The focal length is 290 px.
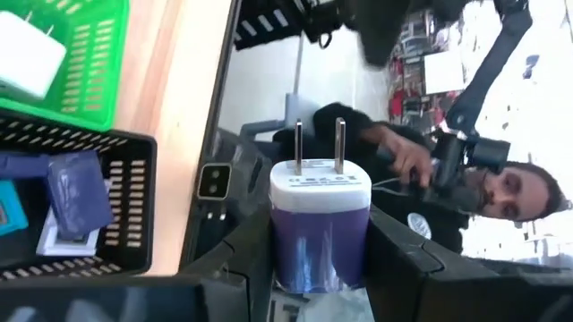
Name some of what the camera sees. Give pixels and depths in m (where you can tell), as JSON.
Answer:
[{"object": "purple-and-white plug adapter", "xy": [320, 219], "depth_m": 0.080}, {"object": "person", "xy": [483, 191]}, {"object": "white block", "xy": [27, 57], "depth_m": 0.190}]

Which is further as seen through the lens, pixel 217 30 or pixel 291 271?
pixel 217 30

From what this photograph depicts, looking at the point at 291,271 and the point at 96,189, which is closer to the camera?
the point at 291,271

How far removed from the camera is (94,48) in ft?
0.744

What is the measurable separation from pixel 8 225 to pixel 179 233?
15.9 cm

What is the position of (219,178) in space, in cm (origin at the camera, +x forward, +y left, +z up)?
(33.9, 8.1, -1.7)

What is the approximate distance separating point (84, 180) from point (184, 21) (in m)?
0.235

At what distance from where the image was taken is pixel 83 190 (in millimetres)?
214

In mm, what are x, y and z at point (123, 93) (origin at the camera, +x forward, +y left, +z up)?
(279, 161, 68)

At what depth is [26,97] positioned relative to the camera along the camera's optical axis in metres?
0.192

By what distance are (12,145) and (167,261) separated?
0.579 feet

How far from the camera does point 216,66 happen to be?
399 millimetres

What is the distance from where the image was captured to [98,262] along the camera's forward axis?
0.228 meters

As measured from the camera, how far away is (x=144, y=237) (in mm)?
238

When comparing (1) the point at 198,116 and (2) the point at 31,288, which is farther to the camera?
(1) the point at 198,116

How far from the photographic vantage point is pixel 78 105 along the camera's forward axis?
22.0 cm

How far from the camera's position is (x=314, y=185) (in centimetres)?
8.0

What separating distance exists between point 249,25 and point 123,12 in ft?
1.572
